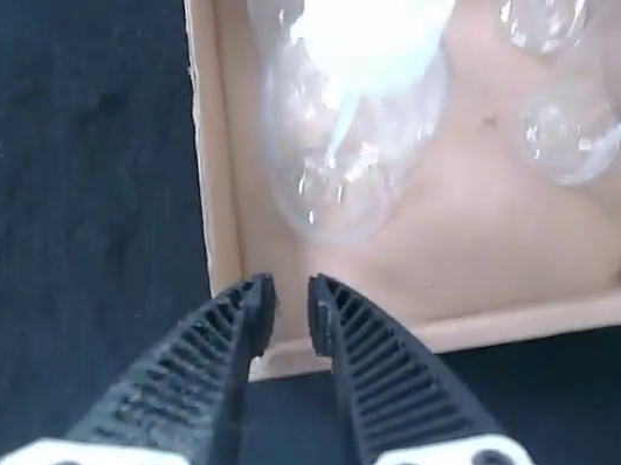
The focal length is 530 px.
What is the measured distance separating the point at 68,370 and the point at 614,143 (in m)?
0.206

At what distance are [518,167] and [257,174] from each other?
9.6 cm

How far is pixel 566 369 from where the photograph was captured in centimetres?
17.9

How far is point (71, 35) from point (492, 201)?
17.0 centimetres

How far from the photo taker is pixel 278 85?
0.650 feet

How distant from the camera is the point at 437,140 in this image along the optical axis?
7.71 inches

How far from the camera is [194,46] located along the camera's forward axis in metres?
0.147

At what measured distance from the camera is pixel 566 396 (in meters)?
0.177

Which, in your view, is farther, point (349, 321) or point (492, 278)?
point (492, 278)

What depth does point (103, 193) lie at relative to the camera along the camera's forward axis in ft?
0.633

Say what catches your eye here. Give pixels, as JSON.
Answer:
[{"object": "capped bottle", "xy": [360, 119]}]

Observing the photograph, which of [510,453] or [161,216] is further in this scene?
[161,216]

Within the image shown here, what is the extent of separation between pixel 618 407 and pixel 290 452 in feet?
0.361

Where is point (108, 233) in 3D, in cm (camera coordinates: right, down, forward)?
(-7.2, 0.0, 19.0)

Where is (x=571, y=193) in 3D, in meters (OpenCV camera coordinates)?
(0.095, -0.014, 0.191)

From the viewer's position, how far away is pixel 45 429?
0.177m

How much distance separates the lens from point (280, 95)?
0.198 m

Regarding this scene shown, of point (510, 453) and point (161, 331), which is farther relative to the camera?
point (161, 331)
